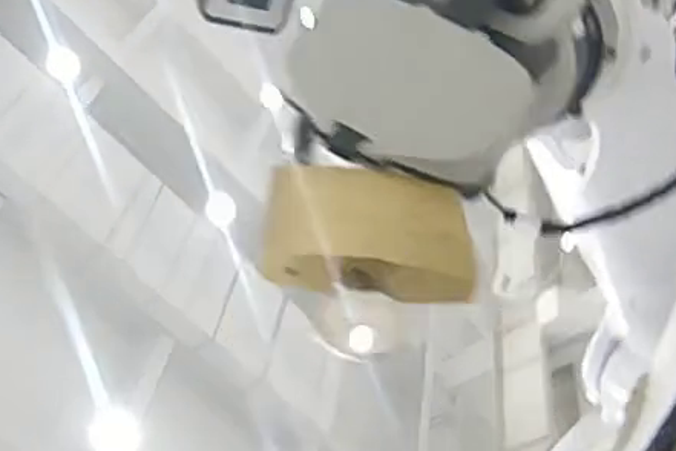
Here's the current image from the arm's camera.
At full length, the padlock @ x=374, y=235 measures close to 4.6 cm.
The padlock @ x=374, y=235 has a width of 2.8 cm.
